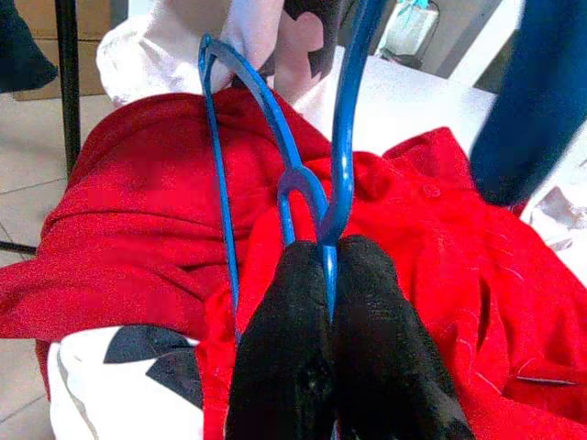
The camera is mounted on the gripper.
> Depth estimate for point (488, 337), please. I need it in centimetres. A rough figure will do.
Roughly 14 centimetres.
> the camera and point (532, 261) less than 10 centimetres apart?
No
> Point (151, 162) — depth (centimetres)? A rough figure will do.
Point (151, 162) sits about 21 centimetres away.
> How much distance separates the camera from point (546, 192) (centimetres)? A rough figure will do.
About 30 centimetres from the camera.
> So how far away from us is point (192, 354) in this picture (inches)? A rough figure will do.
Depth: 6 inches.
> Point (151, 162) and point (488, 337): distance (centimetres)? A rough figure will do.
Around 19 centimetres, point to point.
